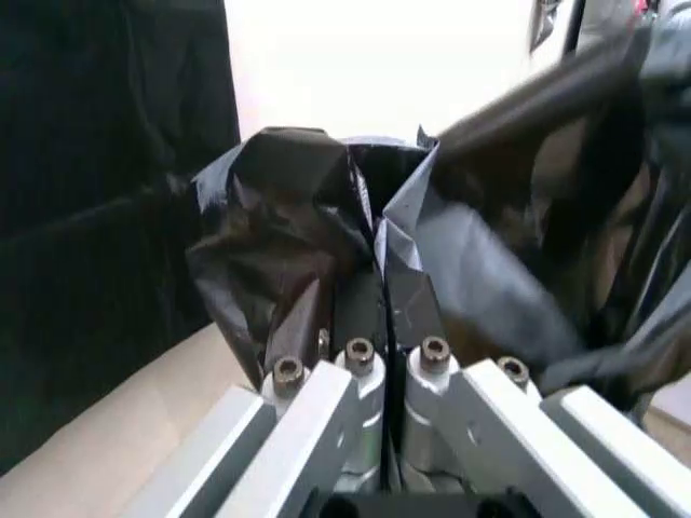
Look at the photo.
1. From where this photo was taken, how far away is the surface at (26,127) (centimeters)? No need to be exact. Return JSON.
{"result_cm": 20}
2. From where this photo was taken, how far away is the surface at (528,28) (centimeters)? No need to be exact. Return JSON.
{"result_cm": 105}
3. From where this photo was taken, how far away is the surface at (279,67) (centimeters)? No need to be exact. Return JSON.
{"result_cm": 39}
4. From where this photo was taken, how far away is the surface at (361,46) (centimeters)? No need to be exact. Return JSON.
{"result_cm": 49}
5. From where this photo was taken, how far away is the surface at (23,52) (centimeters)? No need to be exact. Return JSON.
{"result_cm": 20}
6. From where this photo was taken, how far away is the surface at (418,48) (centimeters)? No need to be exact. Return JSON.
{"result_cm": 62}
